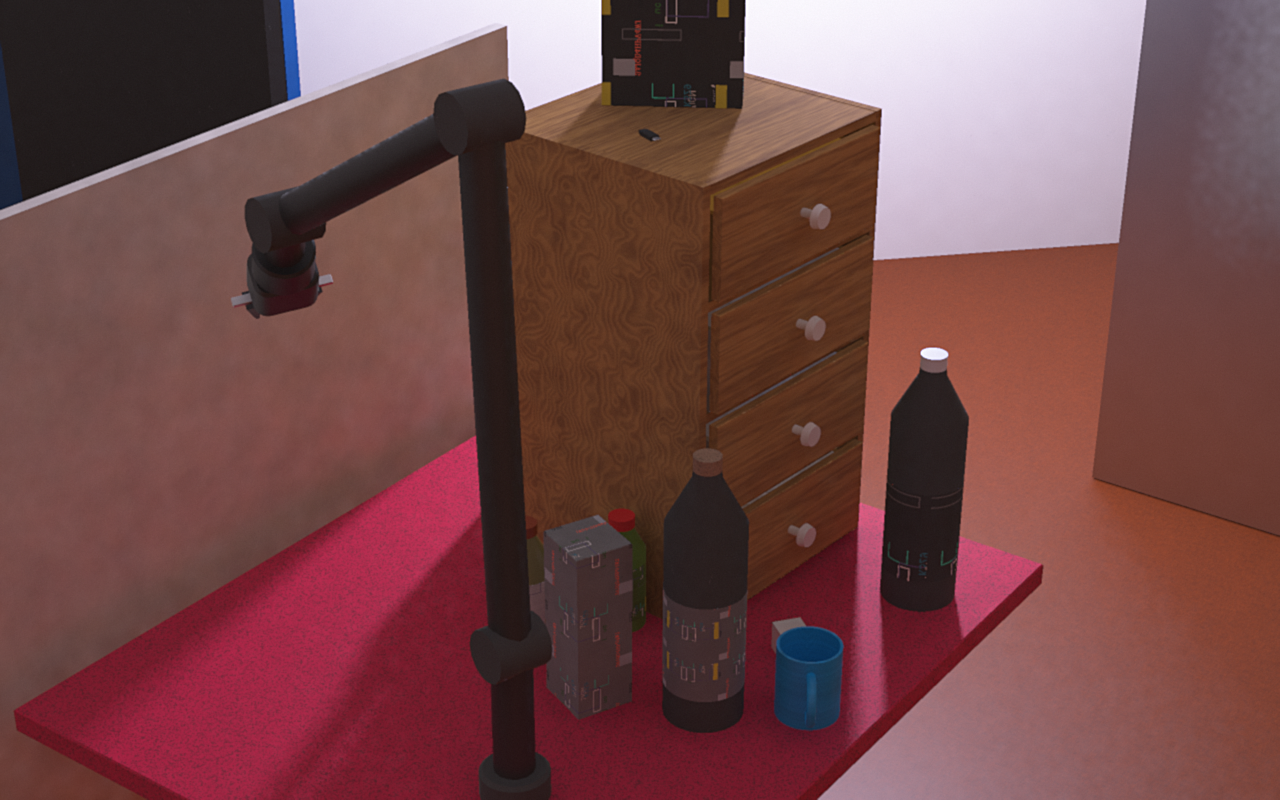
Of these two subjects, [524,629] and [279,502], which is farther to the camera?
[279,502]

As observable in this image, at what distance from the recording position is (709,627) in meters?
2.188

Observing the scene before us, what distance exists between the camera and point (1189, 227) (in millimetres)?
3944

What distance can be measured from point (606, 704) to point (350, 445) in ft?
2.020

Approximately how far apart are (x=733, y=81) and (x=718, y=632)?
2.038ft

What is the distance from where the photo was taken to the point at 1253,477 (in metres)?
4.060

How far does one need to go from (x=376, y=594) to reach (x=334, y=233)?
0.446 meters

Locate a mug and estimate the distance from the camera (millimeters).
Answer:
(808, 678), 2210 millimeters

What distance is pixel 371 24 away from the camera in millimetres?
4769

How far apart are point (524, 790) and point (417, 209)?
2.895ft

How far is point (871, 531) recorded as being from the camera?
262.2 cm

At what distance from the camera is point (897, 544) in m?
2.433

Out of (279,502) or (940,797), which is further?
(940,797)

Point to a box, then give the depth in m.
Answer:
[589, 615], 2.217 m

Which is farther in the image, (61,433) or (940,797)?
(940,797)

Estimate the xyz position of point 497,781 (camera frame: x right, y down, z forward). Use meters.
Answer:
(-0.142, 0.381, 2.117)

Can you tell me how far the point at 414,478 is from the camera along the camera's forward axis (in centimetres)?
273.8

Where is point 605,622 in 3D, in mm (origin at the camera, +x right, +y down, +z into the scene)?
(-36, 234, 2233)

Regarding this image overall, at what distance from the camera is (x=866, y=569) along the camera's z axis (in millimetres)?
2542
